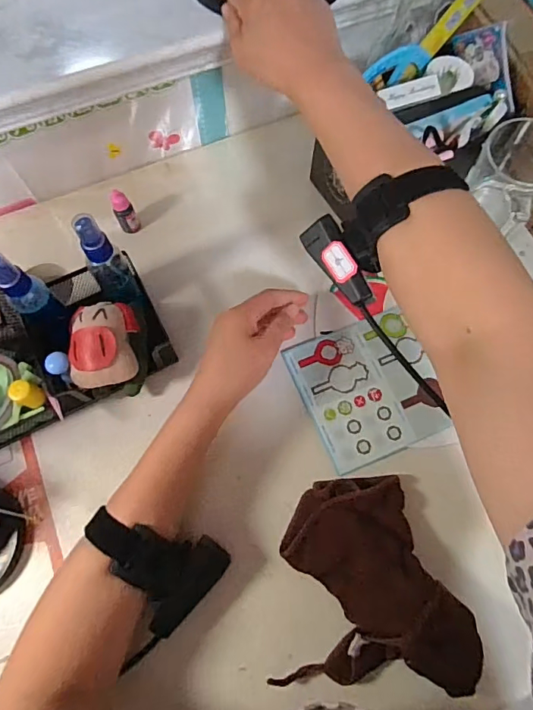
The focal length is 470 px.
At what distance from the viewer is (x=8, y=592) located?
38.6 centimetres

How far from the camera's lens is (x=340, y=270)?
333 mm

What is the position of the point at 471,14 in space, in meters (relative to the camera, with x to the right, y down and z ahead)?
(0.196, -0.325, 0.429)

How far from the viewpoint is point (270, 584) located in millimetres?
396

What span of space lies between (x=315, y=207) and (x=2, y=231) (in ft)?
1.10

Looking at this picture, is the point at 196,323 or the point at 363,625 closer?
the point at 363,625

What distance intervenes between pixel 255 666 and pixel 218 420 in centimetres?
18.9

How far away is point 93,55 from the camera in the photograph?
0.38m

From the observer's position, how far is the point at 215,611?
38.8 cm

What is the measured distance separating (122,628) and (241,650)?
10.0cm

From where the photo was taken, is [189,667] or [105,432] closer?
[189,667]

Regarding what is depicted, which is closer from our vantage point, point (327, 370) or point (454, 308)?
point (454, 308)

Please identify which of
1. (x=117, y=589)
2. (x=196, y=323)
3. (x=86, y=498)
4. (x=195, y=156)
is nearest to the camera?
(x=117, y=589)

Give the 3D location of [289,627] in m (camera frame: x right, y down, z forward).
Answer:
(0.018, 0.215, 0.384)

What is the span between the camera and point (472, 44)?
431mm

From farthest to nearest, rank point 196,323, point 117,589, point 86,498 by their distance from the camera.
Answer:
point 196,323
point 86,498
point 117,589

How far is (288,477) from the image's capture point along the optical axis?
0.43 metres

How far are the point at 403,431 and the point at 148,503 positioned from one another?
0.23 meters

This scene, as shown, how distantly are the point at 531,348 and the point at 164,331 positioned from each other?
0.32 m

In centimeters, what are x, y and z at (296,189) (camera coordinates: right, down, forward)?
(3.3, -18.6, 51.3)

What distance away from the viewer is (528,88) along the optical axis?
41.9cm

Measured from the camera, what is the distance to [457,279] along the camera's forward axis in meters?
0.26

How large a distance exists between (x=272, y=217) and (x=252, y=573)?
350 millimetres
